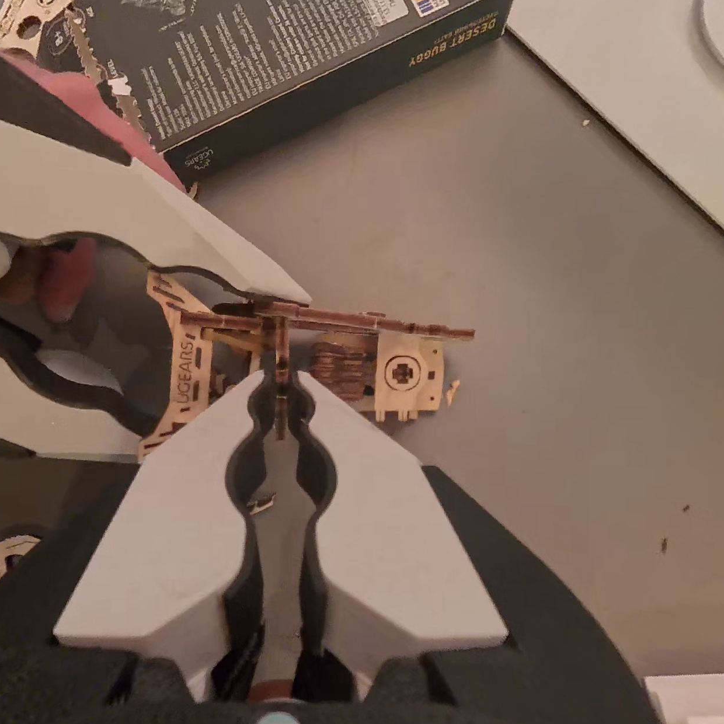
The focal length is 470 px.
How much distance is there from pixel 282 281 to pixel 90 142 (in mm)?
61

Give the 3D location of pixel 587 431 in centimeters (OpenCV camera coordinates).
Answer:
(8.1, 2.8, 18.9)

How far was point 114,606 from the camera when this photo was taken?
5.8 cm

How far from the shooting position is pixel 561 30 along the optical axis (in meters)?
0.234

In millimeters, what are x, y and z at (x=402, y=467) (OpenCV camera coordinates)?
(7, 22, 94)

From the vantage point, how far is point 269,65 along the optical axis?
20.5 centimetres

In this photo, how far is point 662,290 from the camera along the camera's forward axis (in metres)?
0.205

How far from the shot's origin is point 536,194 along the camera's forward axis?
0.712ft

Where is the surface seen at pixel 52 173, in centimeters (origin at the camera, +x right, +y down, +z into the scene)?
(-7.7, -4.6, 11.0)

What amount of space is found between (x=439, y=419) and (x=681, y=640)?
0.107 metres

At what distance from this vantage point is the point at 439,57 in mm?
228

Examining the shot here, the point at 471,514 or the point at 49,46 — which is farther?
the point at 49,46

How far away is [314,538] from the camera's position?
7.5 cm

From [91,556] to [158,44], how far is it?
0.729ft

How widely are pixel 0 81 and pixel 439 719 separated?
147mm

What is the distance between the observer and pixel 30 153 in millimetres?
108

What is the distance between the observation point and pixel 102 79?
0.202m

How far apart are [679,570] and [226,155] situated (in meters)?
0.236

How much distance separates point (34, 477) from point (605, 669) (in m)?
0.211
